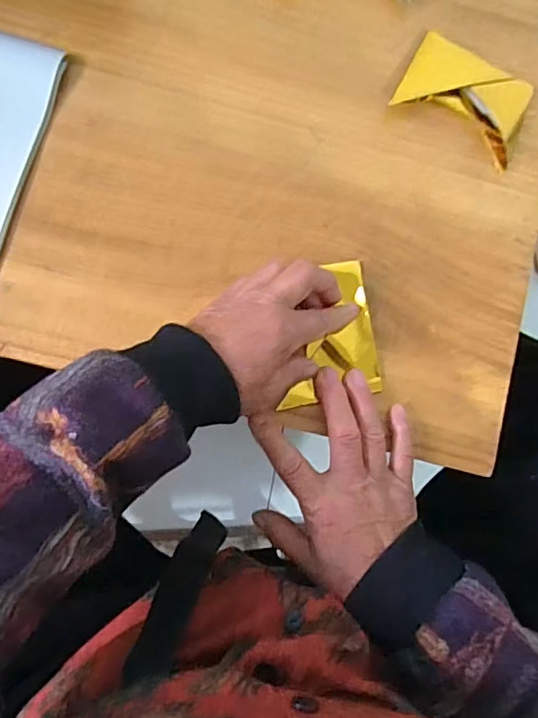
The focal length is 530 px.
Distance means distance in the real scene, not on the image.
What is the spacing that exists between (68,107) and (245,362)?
228mm

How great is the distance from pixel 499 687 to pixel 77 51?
481mm

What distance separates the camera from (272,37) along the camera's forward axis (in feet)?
1.322

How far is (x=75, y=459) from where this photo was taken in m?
0.254

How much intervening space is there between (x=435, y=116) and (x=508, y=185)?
77 millimetres

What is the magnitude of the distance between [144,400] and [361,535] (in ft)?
0.535

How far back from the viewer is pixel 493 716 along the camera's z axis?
0.923 ft

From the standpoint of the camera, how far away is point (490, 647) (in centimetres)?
29.2

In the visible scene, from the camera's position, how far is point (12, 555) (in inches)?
9.36

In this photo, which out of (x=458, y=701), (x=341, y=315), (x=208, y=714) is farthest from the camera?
(x=341, y=315)

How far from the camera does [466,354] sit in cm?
38.8

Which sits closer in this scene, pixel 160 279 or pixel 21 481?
pixel 21 481

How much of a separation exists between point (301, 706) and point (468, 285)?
0.959 feet

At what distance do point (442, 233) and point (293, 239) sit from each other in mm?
112

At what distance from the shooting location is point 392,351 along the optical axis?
38.5cm

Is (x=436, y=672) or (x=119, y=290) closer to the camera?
(x=436, y=672)

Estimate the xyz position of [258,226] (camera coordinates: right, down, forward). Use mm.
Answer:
(-7, -96, 384)

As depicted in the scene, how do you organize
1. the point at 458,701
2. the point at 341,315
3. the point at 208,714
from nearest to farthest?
1. the point at 208,714
2. the point at 458,701
3. the point at 341,315

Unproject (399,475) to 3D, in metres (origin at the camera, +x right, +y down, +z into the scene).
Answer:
(0.088, 0.078, 0.362)

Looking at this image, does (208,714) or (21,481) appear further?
(21,481)

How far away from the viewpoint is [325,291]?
1.193 ft

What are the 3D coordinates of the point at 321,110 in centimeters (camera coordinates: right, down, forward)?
(4.0, -18.8, 40.0)

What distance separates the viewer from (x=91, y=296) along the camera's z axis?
0.369 meters
